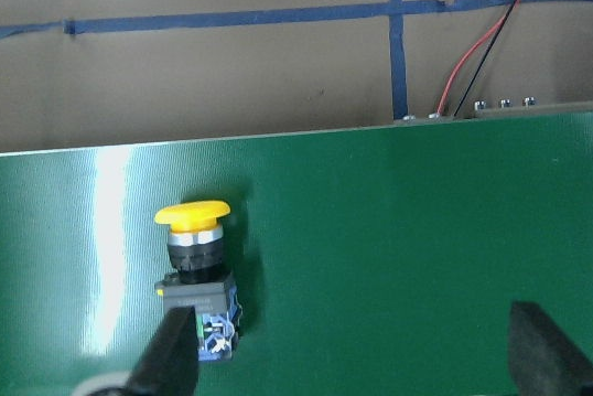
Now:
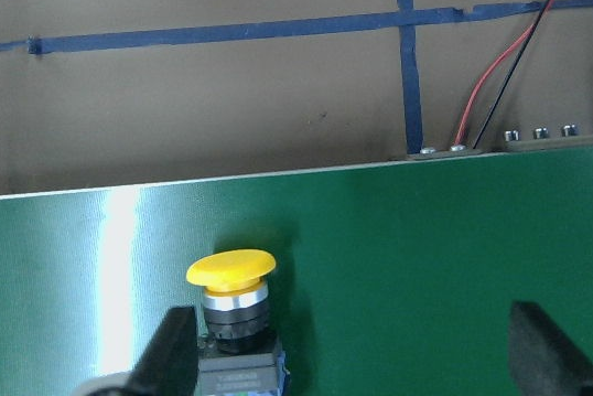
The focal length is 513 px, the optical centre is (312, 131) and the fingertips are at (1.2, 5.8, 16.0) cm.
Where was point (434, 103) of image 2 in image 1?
[418, 82]
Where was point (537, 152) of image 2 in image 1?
[501, 118]
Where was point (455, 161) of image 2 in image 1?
[430, 126]
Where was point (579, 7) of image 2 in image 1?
[545, 1]
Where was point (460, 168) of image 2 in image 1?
[433, 132]
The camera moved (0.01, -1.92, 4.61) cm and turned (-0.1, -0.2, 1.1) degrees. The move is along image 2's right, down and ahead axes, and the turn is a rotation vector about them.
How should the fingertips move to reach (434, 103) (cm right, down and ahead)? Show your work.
In image 1: (418, 82)
Lens distortion: small
With the camera's turn undone = (418, 82) rotated by (0.1, 0.2, -1.1) degrees = (419, 79)
Parallax in y = 79 - 103 = -24 px
Pixels from centre = 79 - 131 = -52 px
Depth = (focal length × move down - pixels from centre × move ahead) / parallax = (513 × (-1.92) - (-52) × 4.61) / (-24) = (-984.96 - (-239.72)) / (-24) = -745.24 / (-24) = 31.1 cm
Right of the camera = (x - centre x) × depth / focal length = (434 - 312) × 31.1 / 513 = 7.4 cm
Down from the camera = (y - centre y) × depth / focal length = (103 - 131) × 31.1 / 513 = -1.7 cm
Offset = (right, down, depth) - fingertips = (7.4, -1.7, 31.1) - (1.2, 5.8, 16.0) = (6.2, -7.5, 15.1) cm
If I closed now, would that point be between the fingertips? no
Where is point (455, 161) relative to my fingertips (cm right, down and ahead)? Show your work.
In image 1: (430, 126)
Lens distortion: small
With the camera's turn undone = (430, 126) rotated by (0.1, 0.2, -1.1) degrees = (432, 123)
Parallax in y = 123 - 161 = -38 px
Pixels from centre = 123 - 131 = -8 px
Depth = (focal length × move down - pixels from centre × move ahead) / parallax = (513 × (-1.92) - (-8) × 4.61) / (-38) = (-984.96 - (-36.88)) / (-38) = -948.08 / (-38) = 24.9 cm
Right of the camera = (x - centre x) × depth / focal length = (455 - 312) × 24.9 / 513 = 6.9 cm
Down from the camera = (y - centre y) × depth / focal length = (161 - 131) × 24.9 / 513 = 1.5 cm
Offset = (right, down, depth) - fingertips = (6.9, 1.5, 24.9) - (1.2, 5.8, 16.0) = (5.7, -4.3, 8.9) cm
If I closed now, would that point be between the fingertips? no
